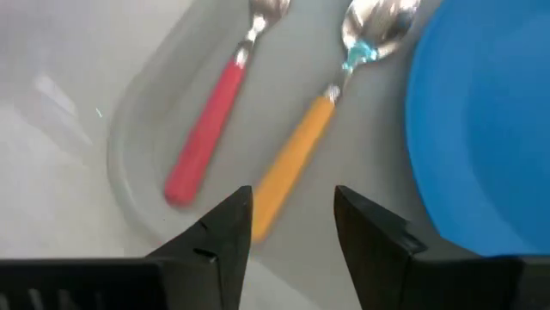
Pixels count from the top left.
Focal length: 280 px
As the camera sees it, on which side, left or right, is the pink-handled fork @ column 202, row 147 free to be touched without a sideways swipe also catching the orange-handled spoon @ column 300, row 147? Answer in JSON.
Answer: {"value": "left"}
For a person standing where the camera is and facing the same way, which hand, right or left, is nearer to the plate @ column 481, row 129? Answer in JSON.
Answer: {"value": "right"}
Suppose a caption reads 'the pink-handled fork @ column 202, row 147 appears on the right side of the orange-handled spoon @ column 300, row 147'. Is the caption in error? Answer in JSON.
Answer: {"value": "yes"}
